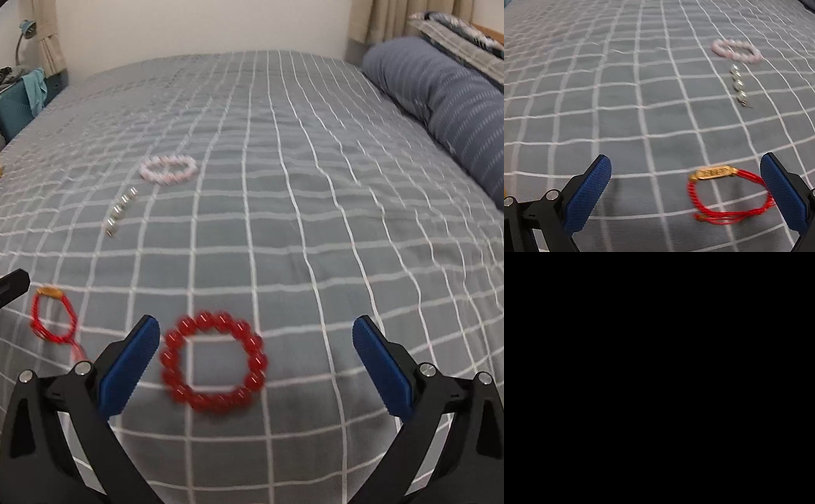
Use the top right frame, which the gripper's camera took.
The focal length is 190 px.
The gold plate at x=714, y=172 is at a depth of 0.152 m.
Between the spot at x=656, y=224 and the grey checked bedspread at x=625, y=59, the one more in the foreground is the spot at x=656, y=224.
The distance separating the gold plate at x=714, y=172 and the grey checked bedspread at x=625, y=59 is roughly 0.186 m.
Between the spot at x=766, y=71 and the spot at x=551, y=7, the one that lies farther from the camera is the spot at x=551, y=7.
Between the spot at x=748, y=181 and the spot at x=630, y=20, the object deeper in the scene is the spot at x=630, y=20.
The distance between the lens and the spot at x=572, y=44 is 0.277 m.
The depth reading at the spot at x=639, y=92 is 0.205 m.
